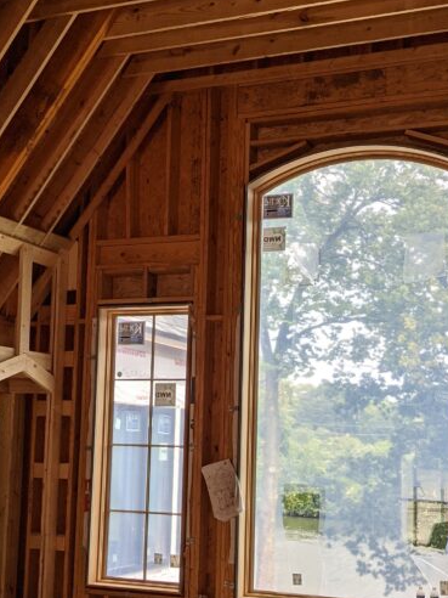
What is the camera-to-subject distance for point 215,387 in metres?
7.81

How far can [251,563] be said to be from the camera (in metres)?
7.53

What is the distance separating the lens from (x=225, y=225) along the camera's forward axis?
7.99 m

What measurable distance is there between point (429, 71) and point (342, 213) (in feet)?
4.08

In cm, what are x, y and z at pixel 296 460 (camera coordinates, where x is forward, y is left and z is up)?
(763, -57, -127)

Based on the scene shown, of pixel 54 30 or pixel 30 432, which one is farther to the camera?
pixel 30 432

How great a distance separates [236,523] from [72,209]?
304cm

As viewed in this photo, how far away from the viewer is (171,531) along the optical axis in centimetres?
785

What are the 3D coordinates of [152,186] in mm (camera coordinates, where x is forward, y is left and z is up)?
(8311, 605, 945)

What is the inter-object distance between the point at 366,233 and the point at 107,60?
2.41 meters

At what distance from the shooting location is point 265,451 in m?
7.73

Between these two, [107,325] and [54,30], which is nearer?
[54,30]

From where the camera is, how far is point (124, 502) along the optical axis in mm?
8087

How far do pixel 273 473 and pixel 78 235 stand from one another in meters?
2.66

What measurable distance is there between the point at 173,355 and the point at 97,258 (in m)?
1.07

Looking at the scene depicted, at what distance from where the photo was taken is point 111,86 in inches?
311

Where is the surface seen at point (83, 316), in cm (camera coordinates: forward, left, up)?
(836, 120, -15)

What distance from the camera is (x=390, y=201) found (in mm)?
7600

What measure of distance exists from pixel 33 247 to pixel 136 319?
3.45ft

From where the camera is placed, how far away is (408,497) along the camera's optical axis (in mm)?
7173
